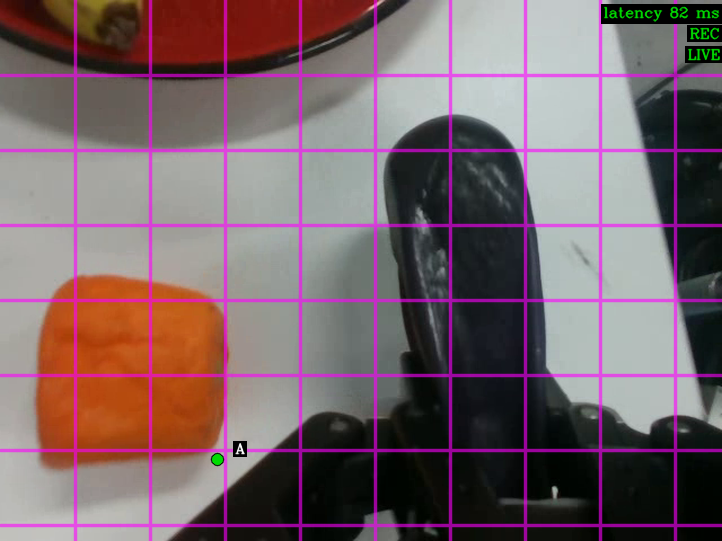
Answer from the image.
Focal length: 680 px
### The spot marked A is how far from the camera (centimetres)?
Roughly 23.4 centimeters.

